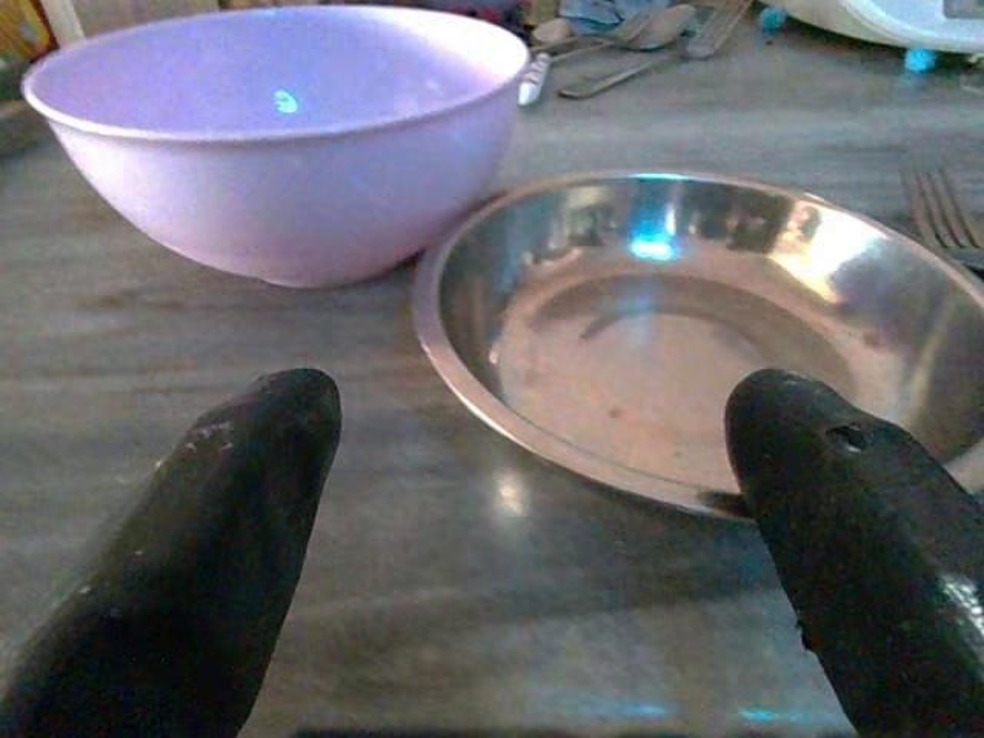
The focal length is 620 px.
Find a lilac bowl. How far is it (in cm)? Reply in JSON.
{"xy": [295, 146], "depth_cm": 13.4}
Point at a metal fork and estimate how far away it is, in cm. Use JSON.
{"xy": [941, 216], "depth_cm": 24.2}
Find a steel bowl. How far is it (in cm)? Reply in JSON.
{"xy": [595, 311], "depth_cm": 18.2}
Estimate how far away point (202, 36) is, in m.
0.219
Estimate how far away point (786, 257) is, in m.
0.187
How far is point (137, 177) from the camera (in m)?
0.143
